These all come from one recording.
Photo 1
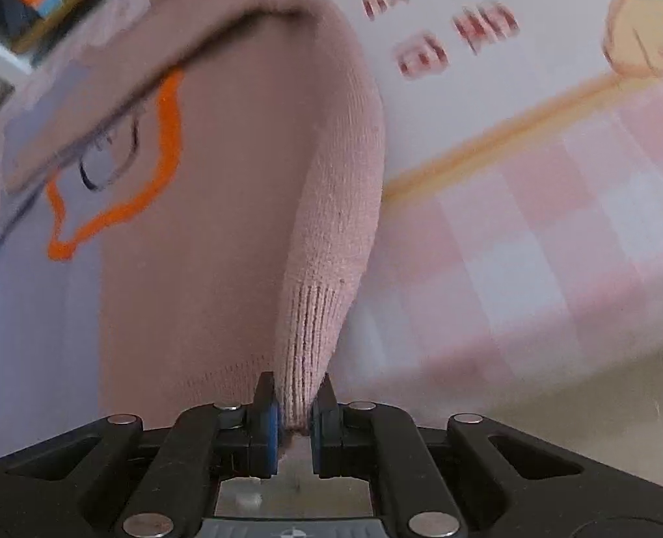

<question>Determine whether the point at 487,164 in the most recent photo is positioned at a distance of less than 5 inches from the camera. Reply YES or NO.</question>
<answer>NO.</answer>
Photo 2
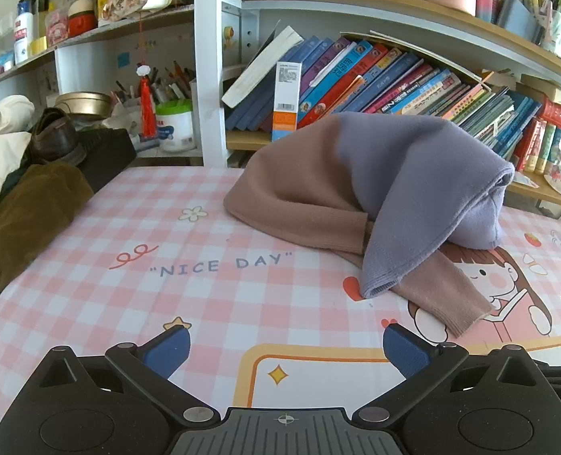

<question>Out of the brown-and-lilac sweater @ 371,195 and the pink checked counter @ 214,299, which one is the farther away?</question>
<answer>My answer is the brown-and-lilac sweater.</answer>
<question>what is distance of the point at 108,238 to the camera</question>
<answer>It's 13.6 inches away.</answer>
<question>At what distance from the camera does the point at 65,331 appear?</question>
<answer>It's about 8.7 inches away.</answer>
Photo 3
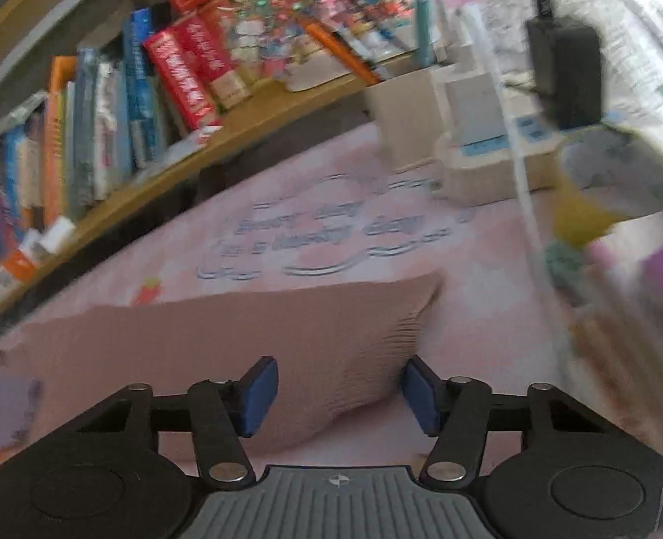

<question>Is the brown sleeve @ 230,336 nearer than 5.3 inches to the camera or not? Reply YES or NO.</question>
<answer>NO.</answer>
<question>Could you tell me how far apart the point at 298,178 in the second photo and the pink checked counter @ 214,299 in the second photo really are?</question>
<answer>My estimate is 6.5 inches.</answer>
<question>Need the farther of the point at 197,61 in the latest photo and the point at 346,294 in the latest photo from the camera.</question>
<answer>I'd go with the point at 197,61 in the latest photo.</answer>
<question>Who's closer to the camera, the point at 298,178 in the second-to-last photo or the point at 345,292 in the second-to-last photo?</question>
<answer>Should be the point at 345,292 in the second-to-last photo.</answer>
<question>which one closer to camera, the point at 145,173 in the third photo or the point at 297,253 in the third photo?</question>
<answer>The point at 297,253 in the third photo sits closer.</answer>
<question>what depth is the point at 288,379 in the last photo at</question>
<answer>7.0 inches.</answer>
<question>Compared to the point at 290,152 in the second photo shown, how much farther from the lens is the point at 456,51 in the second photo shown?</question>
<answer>Looks like 7.0 inches.</answer>
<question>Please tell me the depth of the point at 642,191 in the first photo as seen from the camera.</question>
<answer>Close to 5.5 inches.</answer>
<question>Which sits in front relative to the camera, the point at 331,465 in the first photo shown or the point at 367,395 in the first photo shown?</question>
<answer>the point at 331,465 in the first photo shown</answer>
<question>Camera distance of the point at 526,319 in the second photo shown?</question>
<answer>I'd say 9.5 inches.</answer>
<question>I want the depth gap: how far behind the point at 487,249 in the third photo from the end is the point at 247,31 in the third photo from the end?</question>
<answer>by 4.3 inches</answer>
